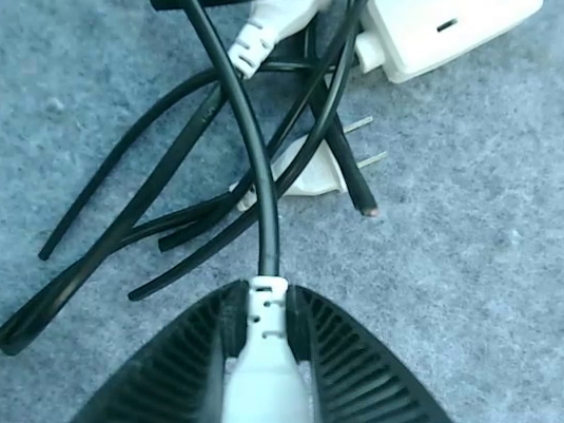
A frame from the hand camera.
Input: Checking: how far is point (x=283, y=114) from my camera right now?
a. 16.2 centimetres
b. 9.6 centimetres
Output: a
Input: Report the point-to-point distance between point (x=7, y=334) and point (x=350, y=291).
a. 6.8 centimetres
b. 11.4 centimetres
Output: b
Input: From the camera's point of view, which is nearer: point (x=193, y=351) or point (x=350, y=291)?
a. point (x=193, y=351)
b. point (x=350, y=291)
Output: a
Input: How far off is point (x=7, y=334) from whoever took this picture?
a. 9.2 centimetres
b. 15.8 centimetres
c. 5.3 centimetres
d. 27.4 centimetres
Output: b
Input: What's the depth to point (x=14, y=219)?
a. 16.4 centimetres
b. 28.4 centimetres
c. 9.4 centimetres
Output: a
